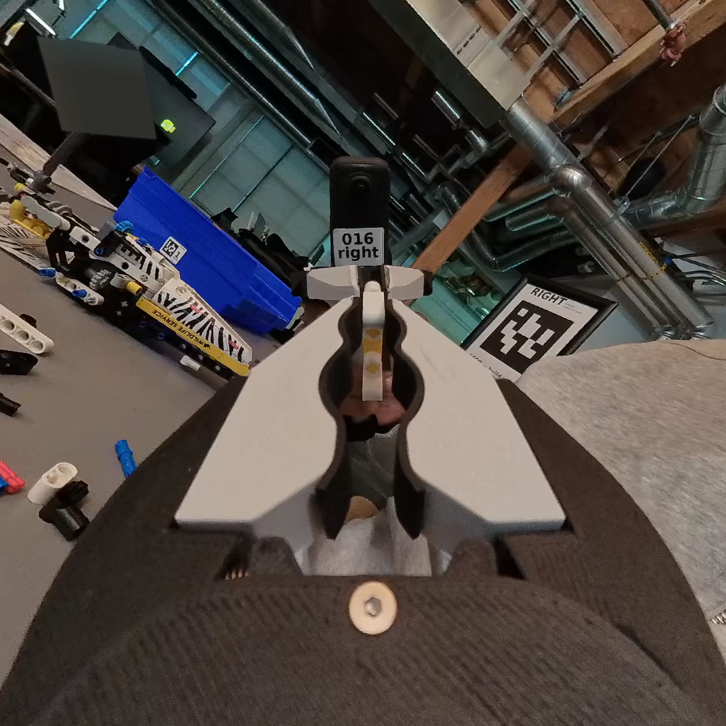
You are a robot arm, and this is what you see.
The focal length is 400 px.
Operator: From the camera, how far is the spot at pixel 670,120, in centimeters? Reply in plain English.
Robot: The estimated depth of the spot at pixel 670,120 from the camera is 260.9 centimeters.
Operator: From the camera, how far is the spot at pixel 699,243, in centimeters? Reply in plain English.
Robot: The estimated depth of the spot at pixel 699,243 from the camera is 288.1 centimeters.
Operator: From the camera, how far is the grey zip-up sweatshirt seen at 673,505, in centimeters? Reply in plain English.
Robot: The estimated depth of the grey zip-up sweatshirt seen at 673,505 from the camera is 22.5 centimeters.
